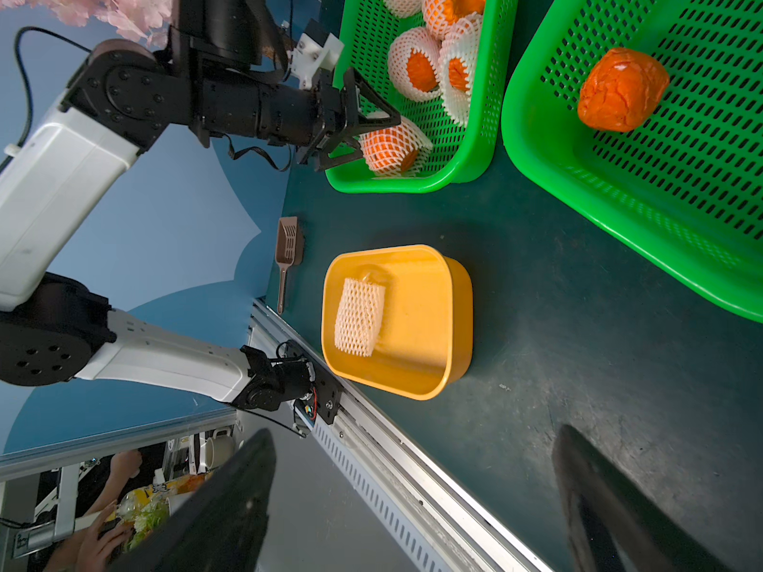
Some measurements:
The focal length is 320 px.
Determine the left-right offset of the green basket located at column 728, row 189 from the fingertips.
9.7 in to the right.
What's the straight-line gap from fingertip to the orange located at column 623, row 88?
11.5 in.
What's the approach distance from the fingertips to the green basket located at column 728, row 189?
7.3 in.
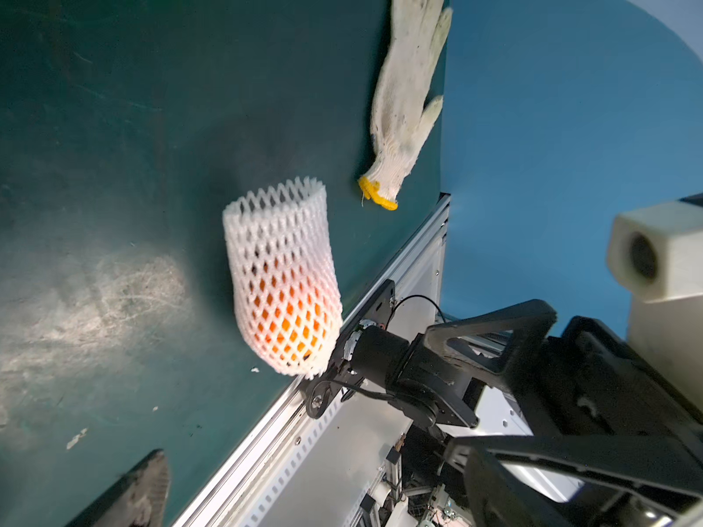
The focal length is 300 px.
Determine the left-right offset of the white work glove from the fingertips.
3.9 in to the right.
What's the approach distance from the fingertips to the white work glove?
11.6 in.
